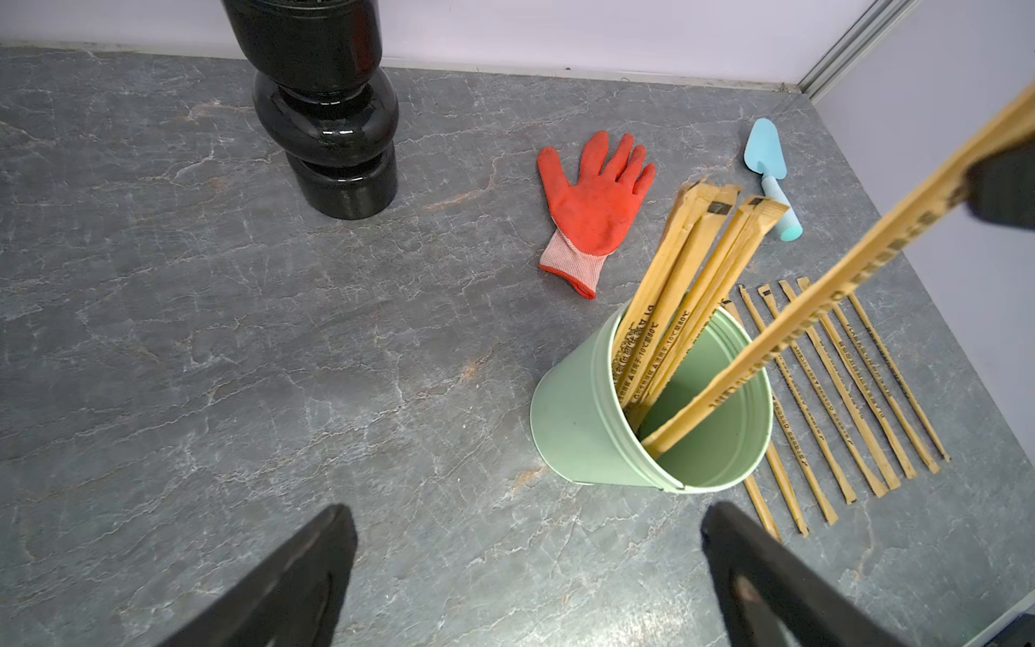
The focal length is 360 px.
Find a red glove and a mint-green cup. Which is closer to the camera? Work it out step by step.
Red glove: pixel (594, 207), depth ≈ 41.9 cm
Mint-green cup: pixel (587, 443), depth ≈ 22.1 cm
Depths: 22.1 < 41.9
Closer: mint-green cup
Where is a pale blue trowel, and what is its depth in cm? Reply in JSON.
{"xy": [763, 153], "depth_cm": 53.1}
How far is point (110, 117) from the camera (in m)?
0.334
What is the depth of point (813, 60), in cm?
64.5
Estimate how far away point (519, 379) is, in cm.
33.9
